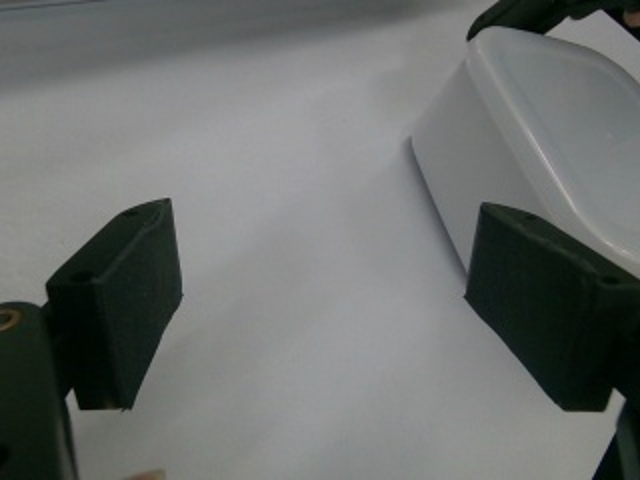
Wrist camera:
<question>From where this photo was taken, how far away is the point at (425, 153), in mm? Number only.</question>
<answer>217</answer>
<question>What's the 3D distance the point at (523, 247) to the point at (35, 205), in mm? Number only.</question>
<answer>147</answer>
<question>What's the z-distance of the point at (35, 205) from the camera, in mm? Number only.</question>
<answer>139</answer>
